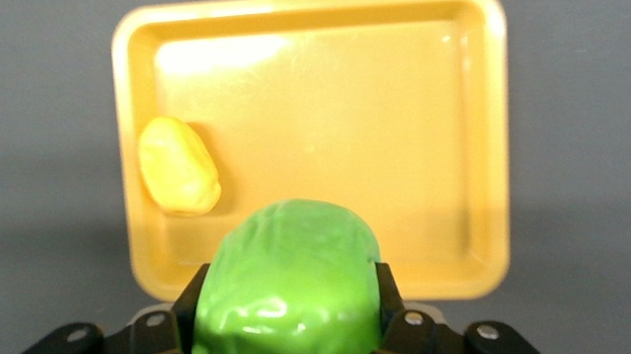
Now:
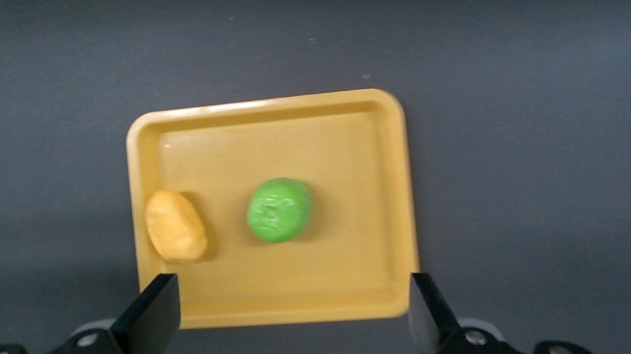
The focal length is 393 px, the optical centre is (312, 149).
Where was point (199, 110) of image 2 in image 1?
[211, 8]
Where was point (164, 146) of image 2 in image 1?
[164, 57]
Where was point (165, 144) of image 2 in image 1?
[166, 54]
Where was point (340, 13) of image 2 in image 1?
out of view
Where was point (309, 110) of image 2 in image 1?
[368, 13]
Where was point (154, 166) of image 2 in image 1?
[150, 86]
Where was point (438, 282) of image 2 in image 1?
[526, 255]
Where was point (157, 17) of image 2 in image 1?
out of view
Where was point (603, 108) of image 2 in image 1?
out of view
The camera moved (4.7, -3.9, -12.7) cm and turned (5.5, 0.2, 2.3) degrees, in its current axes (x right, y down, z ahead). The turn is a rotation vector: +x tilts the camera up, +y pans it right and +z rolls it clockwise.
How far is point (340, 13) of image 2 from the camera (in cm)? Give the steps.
Match in image 1: out of view, so can't triangulate
Depth by eye ≈ 48.2 cm
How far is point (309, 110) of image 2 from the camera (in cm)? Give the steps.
Match in image 1: (368, 13)
Lens distortion: small
Corrected for the turn = (368, 13) rotated by (-5.5, -0.2, -2.3) degrees = (360, 52)
Shift in y = 52 - 110 = -58 px
Pixels from centre = 52 - 149 = -97 px
Depth = (focal length × move down - pixels from centre × move ahead) / shift = (393 × (-3.9) - (-97) × (-12.7)) / (-58) = (-1532.7 - 1231.9) / (-58) = -2764.6 / (-58) = 47.7 cm
